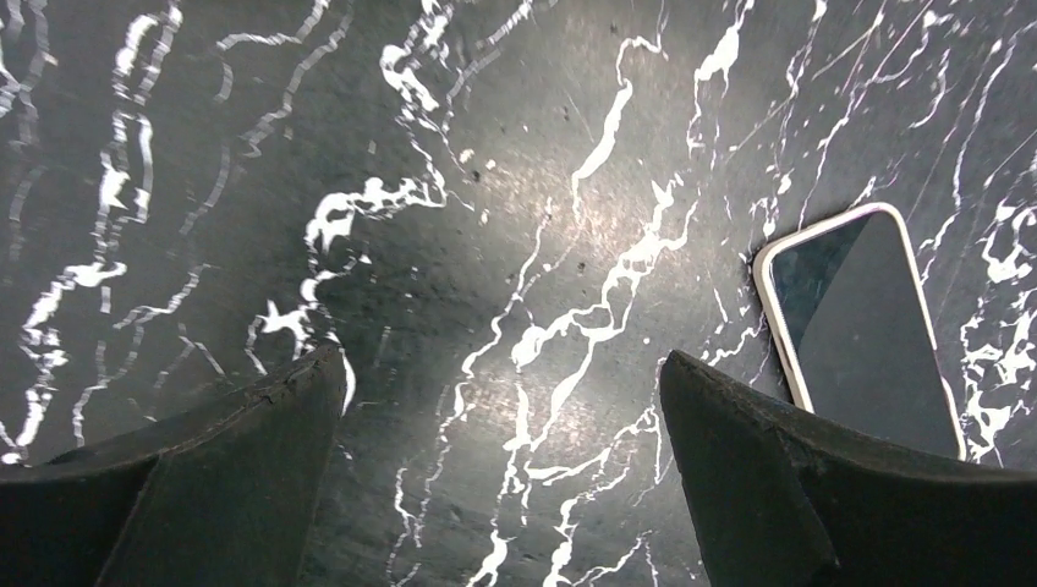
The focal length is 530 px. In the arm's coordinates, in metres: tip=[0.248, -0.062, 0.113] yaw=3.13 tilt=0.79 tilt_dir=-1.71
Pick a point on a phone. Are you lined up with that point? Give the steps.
Phone: pixel (833, 274)
Where the gripper would land if lowered vertically: (476, 316)
Error right in the picture ≈ 0.172 m
Error up in the picture ≈ 0.019 m
Picture right, in the arm's axes = (cos(yaw), sin(yaw)) = (cos(3.13), sin(3.13)) = (-1.000, 0.012)
Picture up, in the arm's axes = (-sin(yaw), cos(yaw)) = (-0.012, -1.000)
Move = error right · picture right + error up · picture up = 0.172 · (-1.000, 0.012) + 0.019 · (-0.012, -1.000) = (-0.172, -0.017) m
Goal = tip + move = (0.248, -0.062) + (-0.172, -0.017) = (0.076, -0.079) m
Distance to move = √((-0.172)² + (-0.017)²) = 0.173 m
Lined up (within 0.02 m)? 0.173 ≥ 0.02, so no
